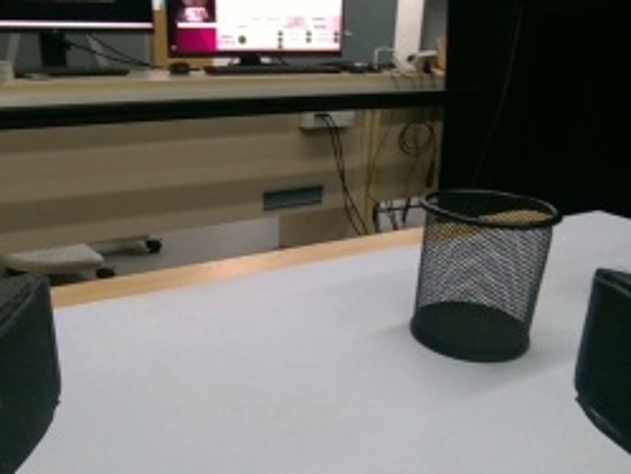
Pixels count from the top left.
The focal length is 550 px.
With a barrier placed midway between the monitor at (254, 3) and the cup at (490, 226), which side of it in the image, left or right, would the arm reach to grab the monitor at (254, 3)? -> Left.
Would a line sliding down from the top of the photo reach the monitor at (254, 3) before the cup at (490, 226)? -> Yes.
If the image were wrongly displayed as its mirror image, which way would one look from the cup at (490, 226) to find the monitor at (254, 3), left or right? -> Right.
Which statement about distance from the camera is true: the monitor at (254, 3) is nearer or the cup at (490, 226) is nearer? -> The cup is nearer.
In a depth map coloured red for near and blue for far, would the monitor at (254, 3) be bluer than the cup at (490, 226)? -> Yes.
Treating the picture as a map oriented with north at the top, which is further south: the cup at (490, 226) or the monitor at (254, 3)? -> The cup.
